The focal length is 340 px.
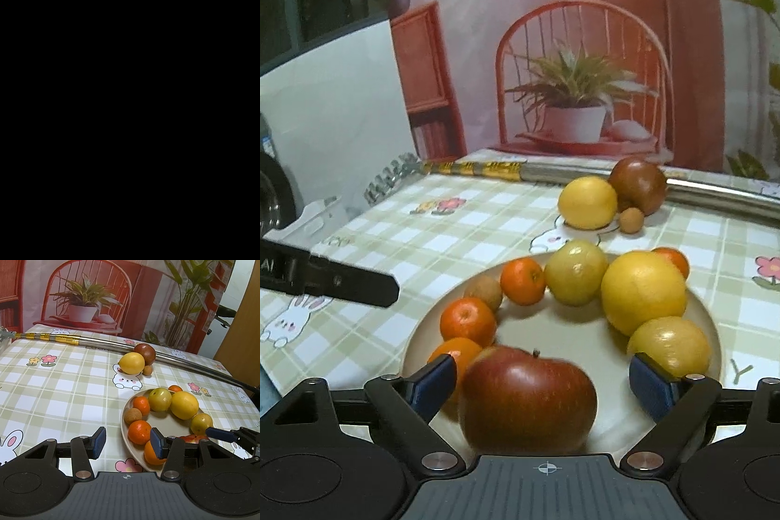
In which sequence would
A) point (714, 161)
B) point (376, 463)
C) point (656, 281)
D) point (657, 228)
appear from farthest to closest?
1. point (714, 161)
2. point (657, 228)
3. point (656, 281)
4. point (376, 463)

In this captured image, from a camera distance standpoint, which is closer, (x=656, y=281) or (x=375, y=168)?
(x=656, y=281)

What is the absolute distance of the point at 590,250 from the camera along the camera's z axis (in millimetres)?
249

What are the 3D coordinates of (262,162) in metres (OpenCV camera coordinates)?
(-1.085, -0.423, 1.138)

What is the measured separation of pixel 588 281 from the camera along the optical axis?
24.4cm

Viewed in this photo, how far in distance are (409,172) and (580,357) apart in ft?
1.932

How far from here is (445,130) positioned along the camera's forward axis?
934 millimetres

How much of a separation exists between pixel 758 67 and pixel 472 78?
665 mm

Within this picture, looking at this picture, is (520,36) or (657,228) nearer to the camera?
(657,228)

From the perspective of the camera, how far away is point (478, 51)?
29.76 inches

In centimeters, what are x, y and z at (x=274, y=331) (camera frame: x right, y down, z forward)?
(-27.3, 7.4, 31.2)

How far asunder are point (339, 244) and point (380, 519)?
19.79 inches

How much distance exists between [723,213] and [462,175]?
432 mm

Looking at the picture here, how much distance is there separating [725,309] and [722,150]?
0.540 metres

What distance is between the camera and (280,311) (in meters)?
0.348

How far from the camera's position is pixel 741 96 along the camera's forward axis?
1.768 ft

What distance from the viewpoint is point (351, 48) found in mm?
1138

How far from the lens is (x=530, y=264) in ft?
0.894

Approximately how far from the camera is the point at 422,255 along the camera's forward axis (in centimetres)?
39.8

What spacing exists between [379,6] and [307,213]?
3.323 feet

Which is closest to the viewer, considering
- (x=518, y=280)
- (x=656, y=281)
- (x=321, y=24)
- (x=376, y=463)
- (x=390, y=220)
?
(x=376, y=463)

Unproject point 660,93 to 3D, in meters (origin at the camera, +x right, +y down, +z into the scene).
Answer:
(0.284, -0.349, 0.625)

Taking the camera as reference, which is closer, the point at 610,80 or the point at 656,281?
the point at 656,281
